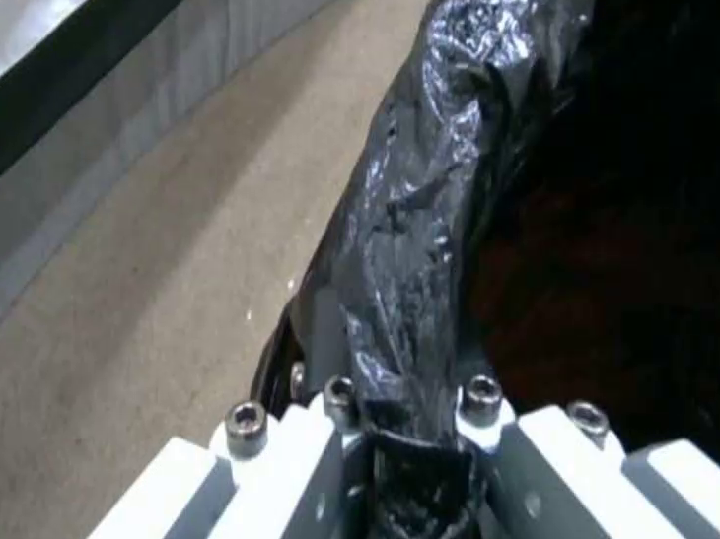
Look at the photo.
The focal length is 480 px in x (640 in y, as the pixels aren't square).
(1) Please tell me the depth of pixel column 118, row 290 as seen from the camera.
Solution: That's 53.1cm.
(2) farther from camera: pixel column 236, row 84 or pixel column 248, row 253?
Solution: Pixel column 236, row 84 lies farther out.
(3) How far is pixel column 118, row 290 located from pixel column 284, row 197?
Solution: 22.2cm or so.
